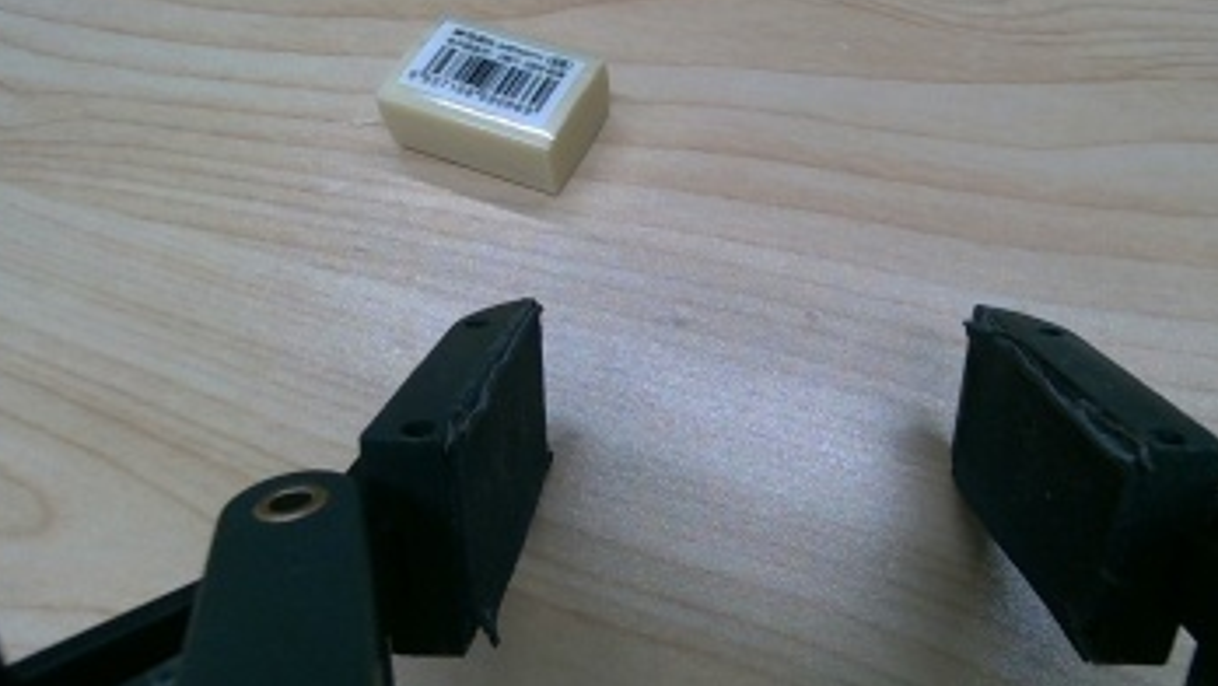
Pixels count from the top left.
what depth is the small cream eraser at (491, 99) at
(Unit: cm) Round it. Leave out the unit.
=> 12
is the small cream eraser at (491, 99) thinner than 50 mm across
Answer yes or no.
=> Yes
